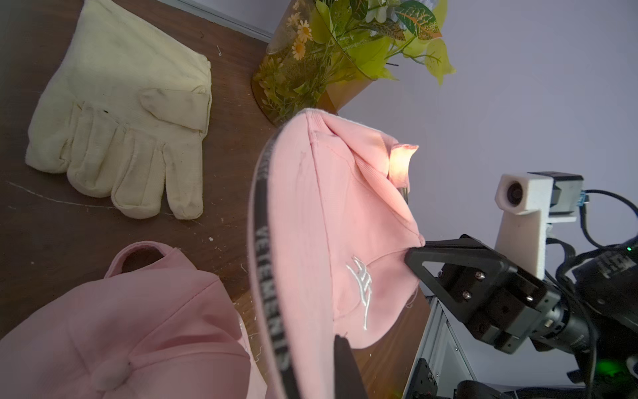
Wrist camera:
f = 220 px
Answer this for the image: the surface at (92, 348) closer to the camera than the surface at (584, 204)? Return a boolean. True
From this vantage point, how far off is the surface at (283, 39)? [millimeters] 336 millimetres.
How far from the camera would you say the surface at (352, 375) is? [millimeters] 70 millimetres.
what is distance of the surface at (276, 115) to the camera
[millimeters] 391 millimetres.
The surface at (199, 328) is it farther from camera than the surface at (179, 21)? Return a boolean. False
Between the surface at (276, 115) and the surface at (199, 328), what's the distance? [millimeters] 335 millimetres.
